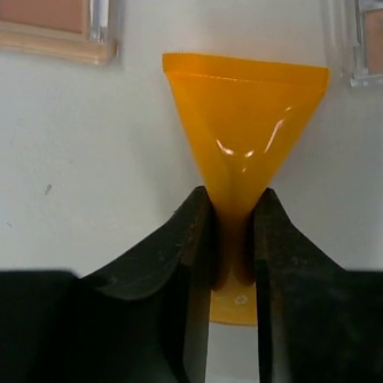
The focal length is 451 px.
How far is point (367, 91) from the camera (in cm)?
14.2
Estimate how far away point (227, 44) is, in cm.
13.6
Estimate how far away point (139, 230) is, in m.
0.17
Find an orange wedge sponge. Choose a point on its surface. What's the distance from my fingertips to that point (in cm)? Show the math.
Where the fingertips would meet: at (237, 197), depth: about 14.9 cm
Orange wedge sponge: at (247, 124), depth: about 12.2 cm
Forward = object depth - fingertip depth = 12.2 - 14.9 = -2.7 cm
Right of the fingertips: about 0.4 cm
Down from the fingertips: about -2.3 cm
Distance = sqrt(forward^2 + right^2 + down^2) = sqrt((-2.7)^2 + 0.4^2 + (-2.3)^2) = 3.6 cm
